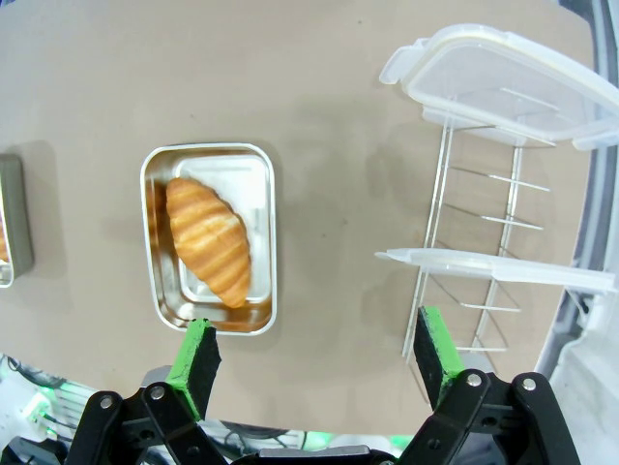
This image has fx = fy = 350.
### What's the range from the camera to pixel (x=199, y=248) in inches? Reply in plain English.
The range from the camera to pixel (x=199, y=248) is 12.8 inches.

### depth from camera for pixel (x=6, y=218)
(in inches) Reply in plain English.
Pixel (x=6, y=218) has a depth from the camera of 12.8 inches.

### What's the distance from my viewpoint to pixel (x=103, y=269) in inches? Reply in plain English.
In this image, the depth of pixel (x=103, y=269) is roughly 15.3 inches.

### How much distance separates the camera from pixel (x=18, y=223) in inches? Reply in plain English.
The distance from the camera to pixel (x=18, y=223) is 13.9 inches.

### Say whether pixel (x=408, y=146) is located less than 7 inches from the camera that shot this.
No.

